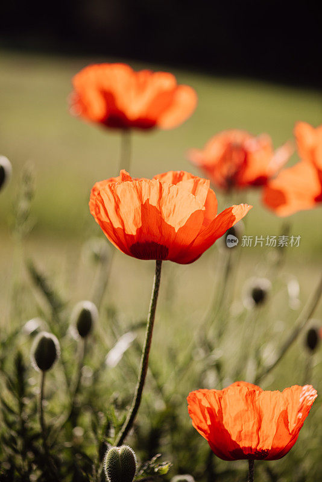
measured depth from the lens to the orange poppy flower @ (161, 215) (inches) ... 23
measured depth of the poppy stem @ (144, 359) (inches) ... 22
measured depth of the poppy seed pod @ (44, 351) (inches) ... 25
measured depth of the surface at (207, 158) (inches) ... 38
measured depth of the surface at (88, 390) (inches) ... 34
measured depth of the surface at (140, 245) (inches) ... 23
